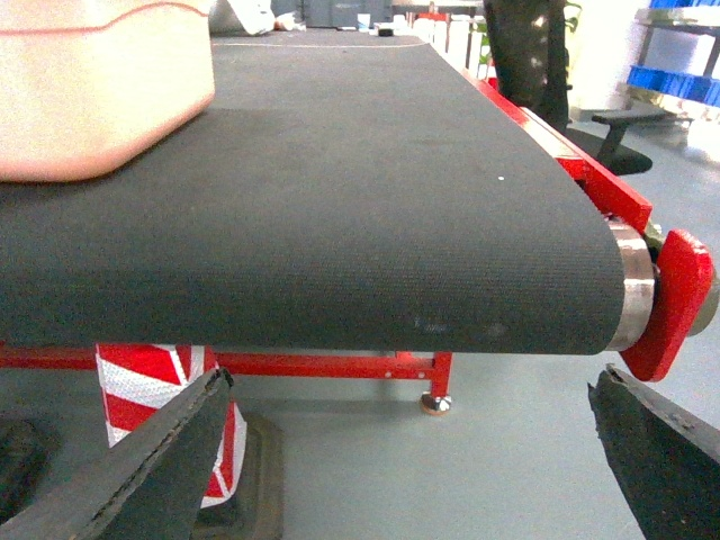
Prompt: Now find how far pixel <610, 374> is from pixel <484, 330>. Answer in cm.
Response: 17.7 centimetres

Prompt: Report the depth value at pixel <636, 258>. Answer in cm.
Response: 26.9 centimetres

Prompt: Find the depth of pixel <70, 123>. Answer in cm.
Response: 28.6 centimetres

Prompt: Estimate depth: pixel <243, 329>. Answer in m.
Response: 0.267 metres

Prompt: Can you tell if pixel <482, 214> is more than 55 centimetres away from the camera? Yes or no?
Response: no

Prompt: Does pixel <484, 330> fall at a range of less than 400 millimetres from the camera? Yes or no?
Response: yes

